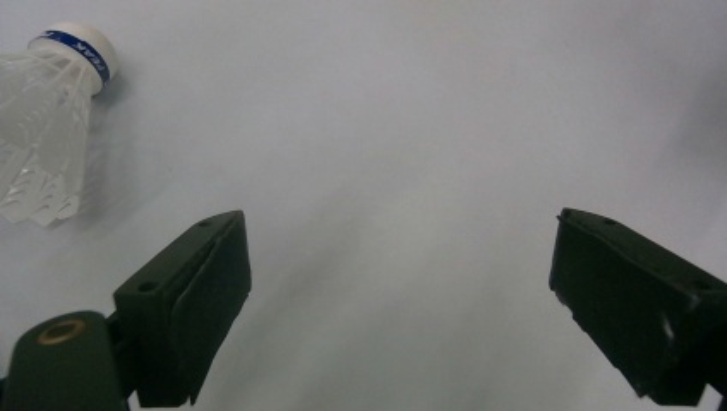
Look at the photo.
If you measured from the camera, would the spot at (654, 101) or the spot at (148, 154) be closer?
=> The spot at (148, 154) is the nearer one.
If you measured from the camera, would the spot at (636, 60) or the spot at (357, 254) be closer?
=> The spot at (357, 254) is the nearer one.
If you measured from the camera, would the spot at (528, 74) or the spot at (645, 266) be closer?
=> The spot at (645, 266) is the nearer one.
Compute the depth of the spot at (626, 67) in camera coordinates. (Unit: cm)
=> 23.9 cm or so.
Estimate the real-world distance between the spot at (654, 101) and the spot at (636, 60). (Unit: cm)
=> Straight line: 3.1 cm.
